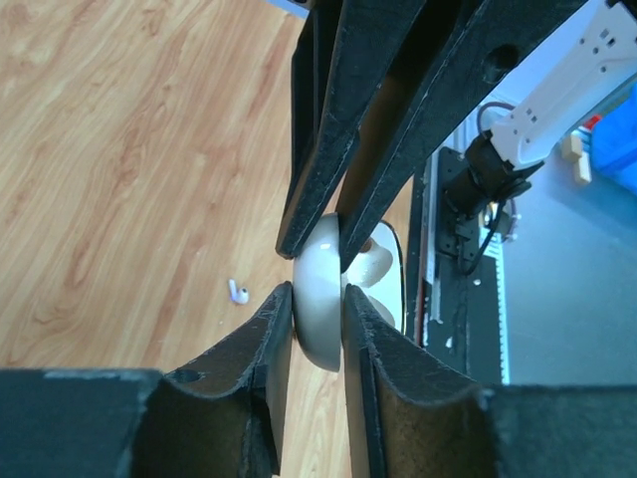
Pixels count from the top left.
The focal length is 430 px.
Check which of the spot at pixel (250, 198) and the spot at pixel (57, 361) is farther from the camera.
(A) the spot at pixel (57, 361) (B) the spot at pixel (250, 198)
B
Check which of the spot at pixel (463, 92) and the spot at pixel (503, 154) is farther from the camera.
(A) the spot at pixel (463, 92) (B) the spot at pixel (503, 154)
B
Check which of the spot at pixel (59, 384) and the spot at pixel (245, 104) is farther from the camera.
(A) the spot at pixel (245, 104) (B) the spot at pixel (59, 384)
A
In this picture, how far from the camera is the spot at pixel (424, 319)?
(A) 42.8 in (B) 11.0 in (C) 21.7 in
C
How far is the spot at pixel (463, 92) away from the spot at pixel (59, 384)?
(A) 4.2 in (B) 2.1 in (C) 1.1 in (D) 8.5 in
A
Judging from the image, how far is the spot at pixel (57, 361) from the spot at pixel (503, 154)?
(A) 35.6 in (B) 103.8 in (C) 60.8 in (D) 20.9 in
D
In three-dimensional space, how far apart are the spot at pixel (424, 319) and the spot at pixel (250, 198)?
(A) 10.6 in (B) 5.2 in
A
